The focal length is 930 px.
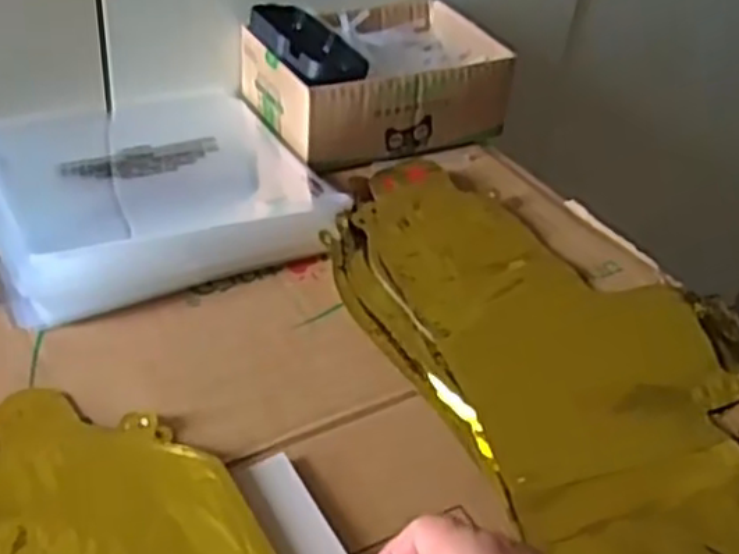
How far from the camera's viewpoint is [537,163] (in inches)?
39.00

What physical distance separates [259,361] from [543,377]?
0.167m

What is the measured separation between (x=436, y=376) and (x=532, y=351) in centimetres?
6.8

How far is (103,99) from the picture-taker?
2.445 feet

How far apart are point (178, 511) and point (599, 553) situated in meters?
0.206

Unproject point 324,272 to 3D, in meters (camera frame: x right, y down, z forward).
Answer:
(-0.030, -0.003, 0.620)

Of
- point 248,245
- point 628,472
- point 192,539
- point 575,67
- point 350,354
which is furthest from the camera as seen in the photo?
point 575,67

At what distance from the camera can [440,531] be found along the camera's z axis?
1.270 ft

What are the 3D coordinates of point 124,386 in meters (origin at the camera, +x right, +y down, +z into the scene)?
(-0.138, 0.061, 0.518)

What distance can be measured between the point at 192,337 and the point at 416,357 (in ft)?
0.442

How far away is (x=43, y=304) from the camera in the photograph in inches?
21.59

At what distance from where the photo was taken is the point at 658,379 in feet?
1.844

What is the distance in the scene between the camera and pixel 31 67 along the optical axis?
28.45 inches

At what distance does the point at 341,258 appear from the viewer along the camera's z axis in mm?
615

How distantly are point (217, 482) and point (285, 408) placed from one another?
0.225ft

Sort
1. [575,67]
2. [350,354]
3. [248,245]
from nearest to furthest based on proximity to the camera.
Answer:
[350,354] < [248,245] < [575,67]

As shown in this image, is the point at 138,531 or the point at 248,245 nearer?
the point at 138,531

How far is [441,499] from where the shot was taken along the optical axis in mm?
470

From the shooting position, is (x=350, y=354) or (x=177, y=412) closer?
(x=177, y=412)

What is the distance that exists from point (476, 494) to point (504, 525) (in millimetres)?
20

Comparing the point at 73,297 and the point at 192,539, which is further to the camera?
the point at 73,297

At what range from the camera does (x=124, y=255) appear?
0.571 meters

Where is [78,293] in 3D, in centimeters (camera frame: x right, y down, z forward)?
(-17.6, 1.0, 55.7)
